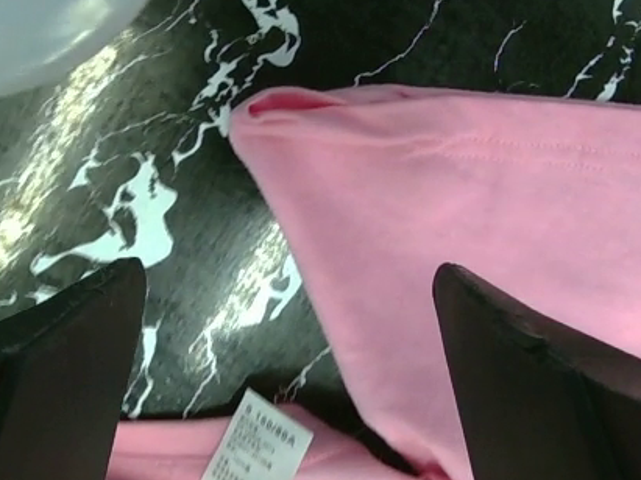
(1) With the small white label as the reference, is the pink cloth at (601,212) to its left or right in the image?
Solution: Right.
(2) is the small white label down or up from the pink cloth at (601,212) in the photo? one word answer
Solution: Down.
